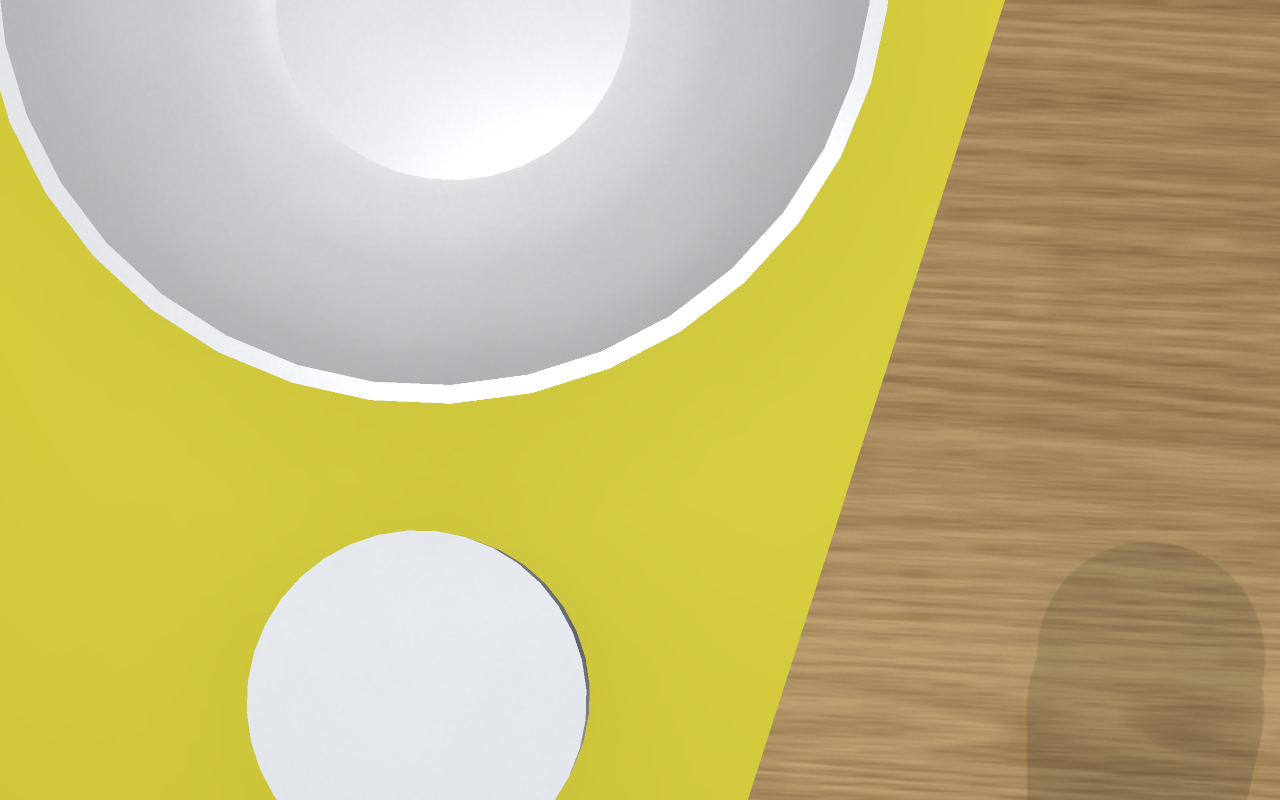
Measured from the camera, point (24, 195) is 44.6 cm away.
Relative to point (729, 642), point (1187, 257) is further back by 51.1 cm.
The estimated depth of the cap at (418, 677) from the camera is 41.8 cm.
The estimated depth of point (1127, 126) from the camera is 95.4 cm.
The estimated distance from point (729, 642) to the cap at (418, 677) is 5.7 cm.
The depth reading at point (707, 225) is 41.9 cm.
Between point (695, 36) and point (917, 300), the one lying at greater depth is point (917, 300).
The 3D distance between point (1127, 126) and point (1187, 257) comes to 5.5 cm.
